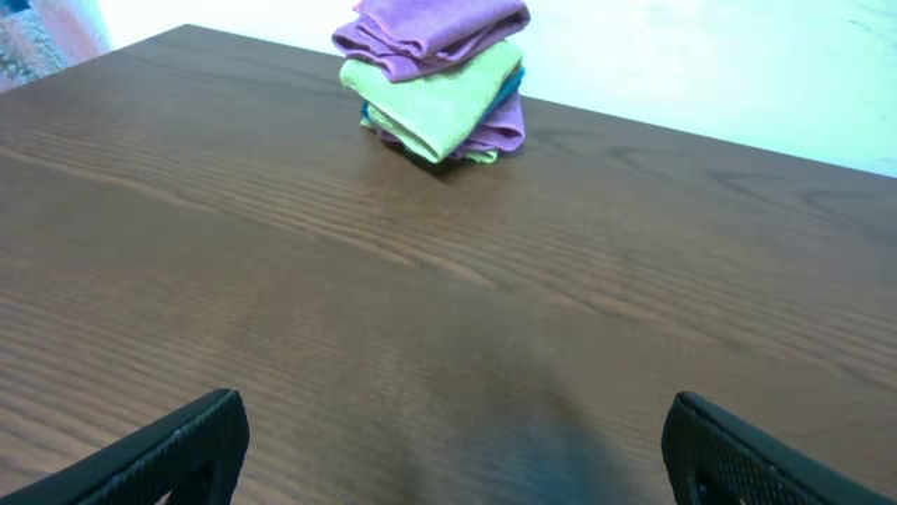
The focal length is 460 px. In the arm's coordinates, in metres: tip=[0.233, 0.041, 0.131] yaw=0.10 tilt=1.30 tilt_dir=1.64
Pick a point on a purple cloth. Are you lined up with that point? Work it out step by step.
Purple cloth: at (415, 37)
Going straight down, the gripper lands: below the picture
Error right in the picture ≈ -0.027 m
Error up in the picture ≈ 0.333 m
Picture right, in the arm's axes = (cos(yaw), sin(yaw)) = (cos(0.10), sin(0.10)) = (0.995, 0.100)
Picture up, in the arm's axes = (-sin(yaw), cos(yaw)) = (-0.100, 0.995)
Move = error right · picture right + error up · picture up = -0.027 · (0.995, 0.100) + 0.333 · (-0.100, 0.995) = (-0.060, 0.329) m
New position = tip + move = (0.233, 0.041) + (-0.060, 0.329) = (0.173, 0.370) m
Distance to move = √((-0.060)² + 0.329²) = 0.334 m
Lined up (within 0.02 m)? 0.334 ≥ 0.02, so no
